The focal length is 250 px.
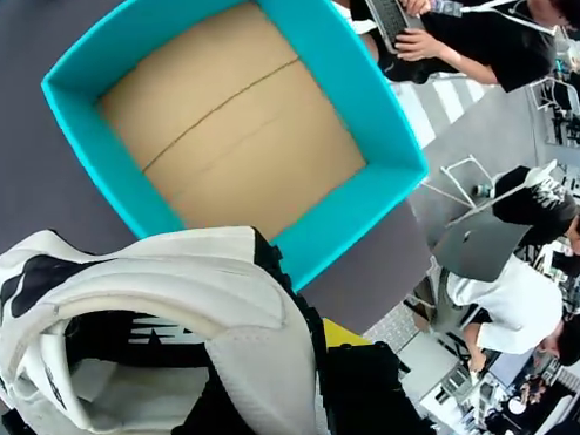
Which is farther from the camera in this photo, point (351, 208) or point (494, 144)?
point (494, 144)

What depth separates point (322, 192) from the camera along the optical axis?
387 mm

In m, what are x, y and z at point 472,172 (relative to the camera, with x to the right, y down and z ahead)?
(1.453, -0.382, 1.567)

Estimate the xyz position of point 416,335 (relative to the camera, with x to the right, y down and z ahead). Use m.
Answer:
(1.081, 1.018, 1.753)

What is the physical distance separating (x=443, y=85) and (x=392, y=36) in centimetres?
118.2

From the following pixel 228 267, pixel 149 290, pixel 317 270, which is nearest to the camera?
pixel 149 290

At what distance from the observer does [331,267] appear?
0.43 meters

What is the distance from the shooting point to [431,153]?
4.617 feet

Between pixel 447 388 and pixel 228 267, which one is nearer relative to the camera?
pixel 228 267

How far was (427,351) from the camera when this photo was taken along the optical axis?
156.0 cm

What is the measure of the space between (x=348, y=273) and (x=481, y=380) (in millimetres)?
1791

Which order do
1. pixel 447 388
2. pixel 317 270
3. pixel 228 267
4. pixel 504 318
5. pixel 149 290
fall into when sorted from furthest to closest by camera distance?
pixel 447 388 > pixel 504 318 > pixel 317 270 > pixel 228 267 > pixel 149 290

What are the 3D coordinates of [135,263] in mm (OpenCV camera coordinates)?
(-59, 16, 80)

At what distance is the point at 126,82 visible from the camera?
265 millimetres

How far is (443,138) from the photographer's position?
55.48 inches

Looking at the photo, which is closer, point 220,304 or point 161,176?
point 220,304

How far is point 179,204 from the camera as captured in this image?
33.1 cm

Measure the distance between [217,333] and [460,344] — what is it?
5.307 ft

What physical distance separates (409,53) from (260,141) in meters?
0.59

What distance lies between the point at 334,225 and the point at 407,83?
4.675ft

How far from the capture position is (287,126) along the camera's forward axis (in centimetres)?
34.8

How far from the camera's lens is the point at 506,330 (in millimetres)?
649

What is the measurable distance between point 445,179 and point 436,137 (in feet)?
1.03
